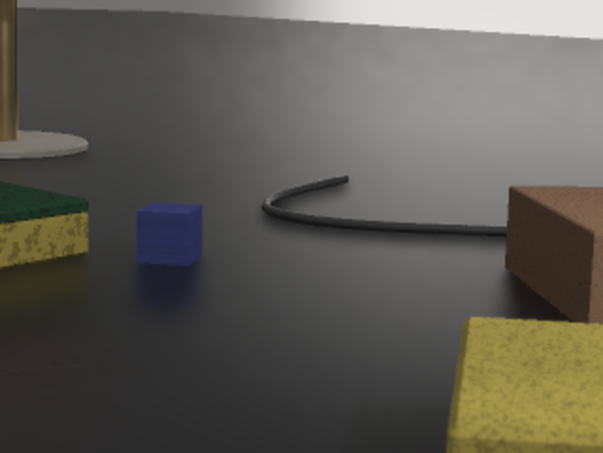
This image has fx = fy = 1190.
Question: How far is the block located at (x=168, y=234) located from the point at (x=268, y=369) in cm? No need to be exact.
Answer: Roughly 17 cm

Question: Work out how far the point at (x=151, y=433) is from the camera's viewpoint. [cm] No need to be exact.
Answer: Roughly 36 cm

Question: The block located at (x=168, y=234) — depth in cm? No need to be exact.
Answer: Roughly 58 cm

Question: For this image, determine the depth of the point at (x=98, y=114). [cm] No need to be exact.
Answer: Roughly 124 cm

Question: So how far is the point at (x=98, y=114) from the point at (x=147, y=429) in cm? No need to be exact.
Answer: Roughly 91 cm

Question: Tell me the distance between the camera and the point at (x=147, y=429). [cm] No need to be exact.
Answer: Roughly 36 cm

Question: How much is the distance from the point at (x=153, y=257) to the point at (x=532, y=134) in cm? No need to be exact.
Answer: Roughly 69 cm

